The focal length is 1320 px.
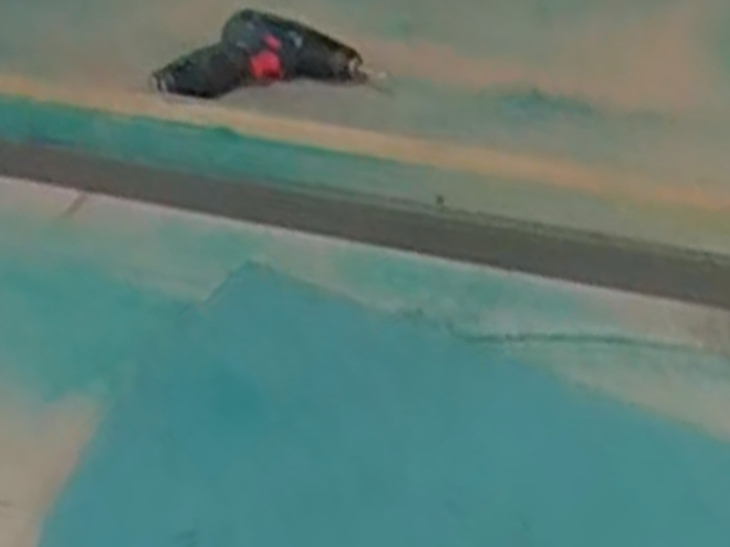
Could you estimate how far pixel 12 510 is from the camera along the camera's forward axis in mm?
830

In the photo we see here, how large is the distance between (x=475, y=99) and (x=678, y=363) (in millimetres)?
427

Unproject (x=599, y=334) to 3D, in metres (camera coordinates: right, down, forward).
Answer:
(0.175, 0.045, 0.991)

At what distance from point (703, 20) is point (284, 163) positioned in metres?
0.595

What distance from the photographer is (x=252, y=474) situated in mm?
851

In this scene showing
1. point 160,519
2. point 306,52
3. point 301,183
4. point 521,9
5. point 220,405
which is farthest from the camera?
point 521,9

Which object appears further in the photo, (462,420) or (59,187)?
(59,187)

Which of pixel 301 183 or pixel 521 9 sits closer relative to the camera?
pixel 301 183

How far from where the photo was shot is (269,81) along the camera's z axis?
1269mm

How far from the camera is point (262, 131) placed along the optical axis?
119.0 centimetres

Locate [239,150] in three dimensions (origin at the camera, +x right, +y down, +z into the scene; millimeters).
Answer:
(-112, -110, 1170)

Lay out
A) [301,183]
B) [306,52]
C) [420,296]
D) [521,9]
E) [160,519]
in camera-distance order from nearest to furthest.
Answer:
[160,519] < [420,296] < [301,183] < [306,52] < [521,9]

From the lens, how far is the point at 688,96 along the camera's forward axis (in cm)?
131.7

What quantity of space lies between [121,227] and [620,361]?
1.379 ft

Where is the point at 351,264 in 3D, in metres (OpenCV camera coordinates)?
(-0.011, -0.007, 1.058)

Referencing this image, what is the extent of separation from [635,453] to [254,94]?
0.553 meters

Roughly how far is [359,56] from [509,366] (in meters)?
0.453

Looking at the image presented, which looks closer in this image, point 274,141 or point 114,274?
point 114,274

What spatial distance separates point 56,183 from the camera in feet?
3.778

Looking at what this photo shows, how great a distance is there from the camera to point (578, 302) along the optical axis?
1019mm

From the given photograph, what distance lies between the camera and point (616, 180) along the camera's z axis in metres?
1.157

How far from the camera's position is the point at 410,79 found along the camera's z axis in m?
1.310

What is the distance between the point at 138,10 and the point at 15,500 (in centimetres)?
85.6
